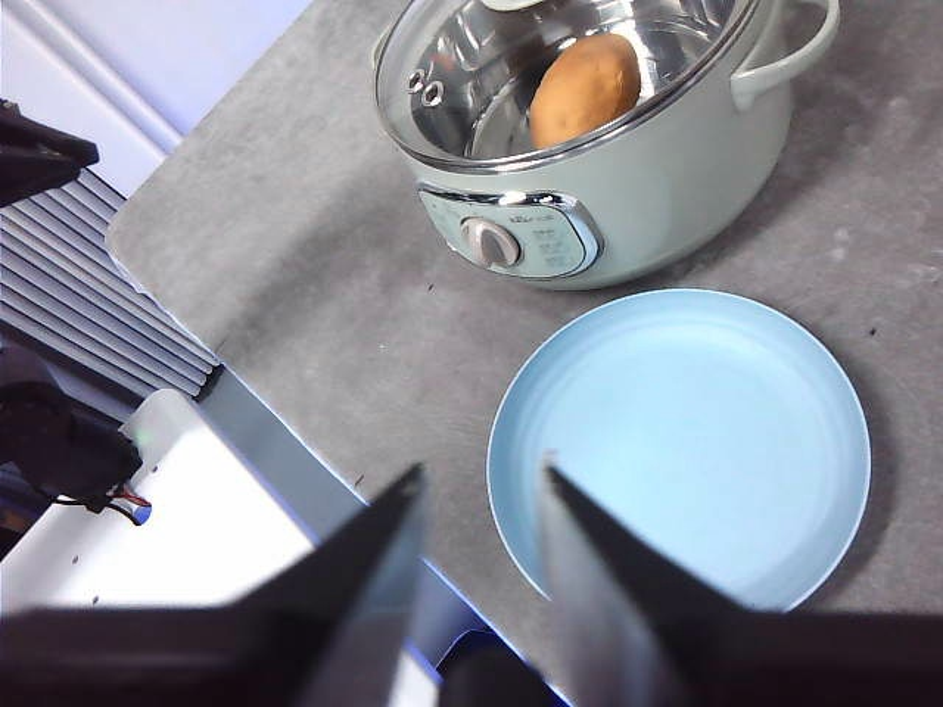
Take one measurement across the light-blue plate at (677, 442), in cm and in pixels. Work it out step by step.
Real size ≈ 20.1 cm
Opposite edges: (491, 433), (869, 458)
Size in the image = √((869 − 491)² + (458 − 433)²) = 379 px
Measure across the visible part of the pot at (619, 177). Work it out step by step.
Real size ≈ 23.2 cm
Opposite edges: (395, 145), (784, 145)
Size in the image = 784 − 395 = 389 px
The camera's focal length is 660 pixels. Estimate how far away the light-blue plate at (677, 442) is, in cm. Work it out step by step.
Distance from the camera = focal length × real size / size in the image = 660 × 20.1 / 379 = 35.0 cm
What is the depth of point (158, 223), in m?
0.745
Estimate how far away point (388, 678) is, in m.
0.100
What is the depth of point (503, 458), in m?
0.405
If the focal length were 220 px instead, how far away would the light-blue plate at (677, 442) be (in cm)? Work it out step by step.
Distance from the camera = focal length × real size / size in the image = 220 × 20.1 / 379 = 11.7 cm
